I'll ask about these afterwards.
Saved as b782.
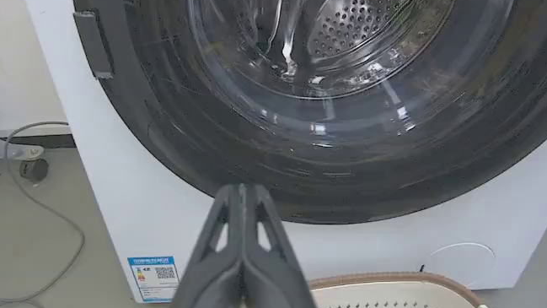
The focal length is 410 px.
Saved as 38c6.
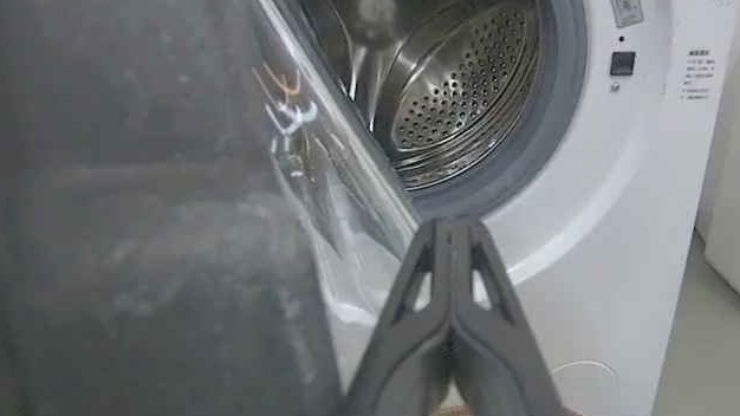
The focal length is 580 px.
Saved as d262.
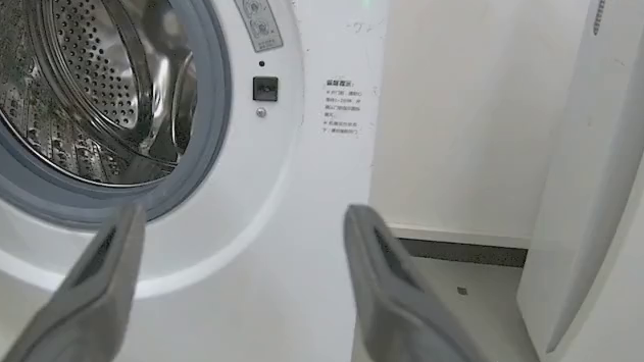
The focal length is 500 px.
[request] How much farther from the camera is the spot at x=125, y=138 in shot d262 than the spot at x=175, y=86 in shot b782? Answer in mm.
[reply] 462
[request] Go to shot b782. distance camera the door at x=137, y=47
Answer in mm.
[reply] 382
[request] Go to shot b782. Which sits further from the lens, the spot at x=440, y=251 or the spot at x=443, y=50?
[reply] spot at x=440, y=251
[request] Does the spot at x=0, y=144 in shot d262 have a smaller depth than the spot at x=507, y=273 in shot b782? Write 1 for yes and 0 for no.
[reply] 1
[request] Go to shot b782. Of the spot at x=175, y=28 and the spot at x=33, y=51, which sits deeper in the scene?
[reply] spot at x=33, y=51
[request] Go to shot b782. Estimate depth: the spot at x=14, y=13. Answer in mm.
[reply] 890
